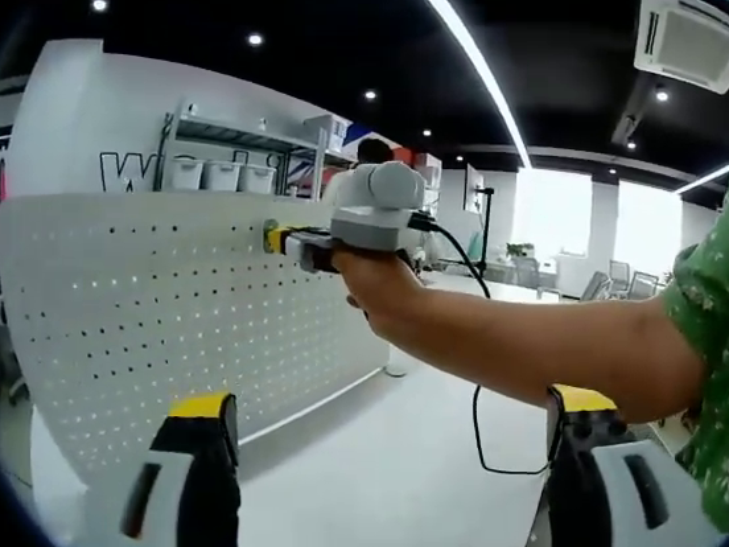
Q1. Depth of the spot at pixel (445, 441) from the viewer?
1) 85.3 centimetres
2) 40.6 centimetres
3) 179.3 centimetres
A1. 2) 40.6 centimetres

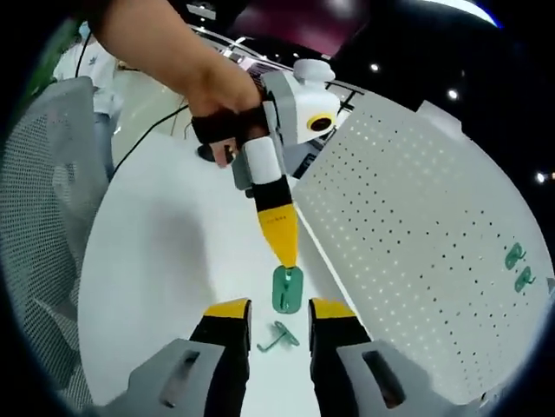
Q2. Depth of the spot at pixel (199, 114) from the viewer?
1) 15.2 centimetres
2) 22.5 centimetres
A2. 1) 15.2 centimetres

